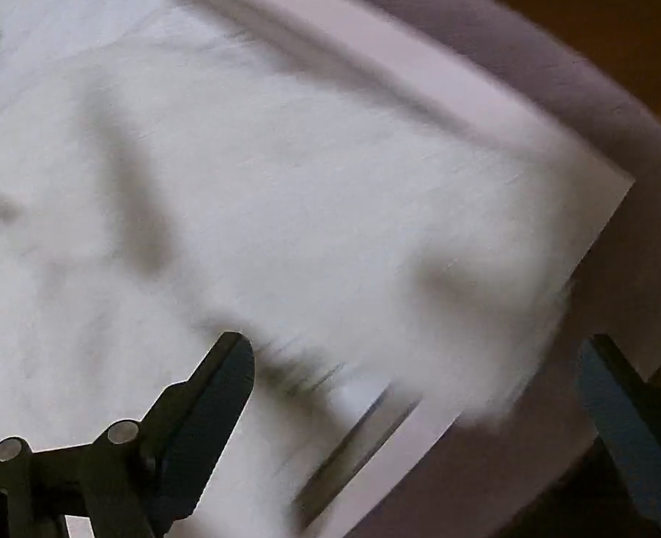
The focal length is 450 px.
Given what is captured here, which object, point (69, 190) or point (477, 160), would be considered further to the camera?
point (69, 190)

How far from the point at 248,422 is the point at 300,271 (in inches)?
2.93

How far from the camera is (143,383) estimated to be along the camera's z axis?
215 mm

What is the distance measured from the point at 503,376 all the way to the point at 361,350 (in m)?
0.053

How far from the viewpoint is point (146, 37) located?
191 millimetres

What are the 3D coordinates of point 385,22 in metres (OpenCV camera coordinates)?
(0.018, -0.091, 0.149)

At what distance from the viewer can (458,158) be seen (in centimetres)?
14.1

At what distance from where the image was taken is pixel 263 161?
16.9cm

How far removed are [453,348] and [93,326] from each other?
0.620ft

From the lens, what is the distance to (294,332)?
0.591 ft

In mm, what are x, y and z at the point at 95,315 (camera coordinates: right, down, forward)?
(-130, 29, 224)

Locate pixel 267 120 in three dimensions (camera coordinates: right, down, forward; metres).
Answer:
(-0.026, -0.057, 0.168)

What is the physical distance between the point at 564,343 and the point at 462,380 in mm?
43

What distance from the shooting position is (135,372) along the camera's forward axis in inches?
8.51

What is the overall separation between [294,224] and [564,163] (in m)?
0.097

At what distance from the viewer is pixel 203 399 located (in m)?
0.094

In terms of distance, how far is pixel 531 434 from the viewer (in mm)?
162

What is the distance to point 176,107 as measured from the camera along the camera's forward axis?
184 millimetres

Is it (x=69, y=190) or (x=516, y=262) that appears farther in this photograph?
(x=69, y=190)

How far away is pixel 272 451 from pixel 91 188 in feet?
0.497

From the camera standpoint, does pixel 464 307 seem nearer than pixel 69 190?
Yes
